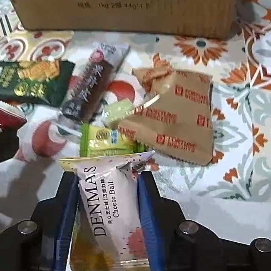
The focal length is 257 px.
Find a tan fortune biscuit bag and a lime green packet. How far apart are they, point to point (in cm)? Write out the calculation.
Tan fortune biscuit bag: pixel (172, 117), depth ≈ 16.0 cm
Lime green packet: pixel (107, 140), depth ≈ 17.7 cm
Offset across the image ≈ 4.4 cm
Depth offset = 17.7 - 16.0 = 1.7 cm
Total distance = sqrt(offset across the image^2 + depth offset^2) = sqrt(4.4^2 + 1.7^2) = 4.7 cm
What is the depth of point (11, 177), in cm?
19.1
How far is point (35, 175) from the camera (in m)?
0.189
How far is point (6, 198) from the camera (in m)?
0.181
